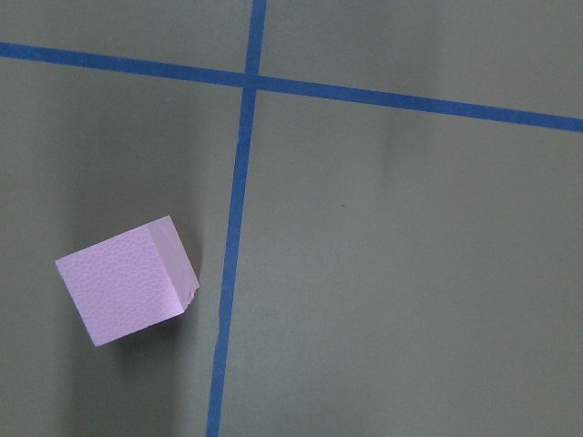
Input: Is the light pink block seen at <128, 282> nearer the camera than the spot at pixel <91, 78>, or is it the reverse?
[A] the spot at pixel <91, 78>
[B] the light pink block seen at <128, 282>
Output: [B] the light pink block seen at <128, 282>
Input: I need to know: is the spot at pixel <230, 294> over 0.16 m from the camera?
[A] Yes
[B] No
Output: [A] Yes
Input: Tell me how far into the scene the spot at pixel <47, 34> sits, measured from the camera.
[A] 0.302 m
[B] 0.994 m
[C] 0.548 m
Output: [A] 0.302 m
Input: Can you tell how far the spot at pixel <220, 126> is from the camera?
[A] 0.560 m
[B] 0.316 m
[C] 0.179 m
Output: [B] 0.316 m
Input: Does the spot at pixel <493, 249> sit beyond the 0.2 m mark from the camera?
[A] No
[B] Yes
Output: [B] Yes
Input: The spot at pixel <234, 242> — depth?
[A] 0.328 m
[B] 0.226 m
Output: [A] 0.328 m
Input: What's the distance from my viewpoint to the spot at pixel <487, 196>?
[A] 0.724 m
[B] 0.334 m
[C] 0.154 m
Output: [B] 0.334 m
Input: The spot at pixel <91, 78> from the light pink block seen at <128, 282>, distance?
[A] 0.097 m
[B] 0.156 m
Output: [B] 0.156 m
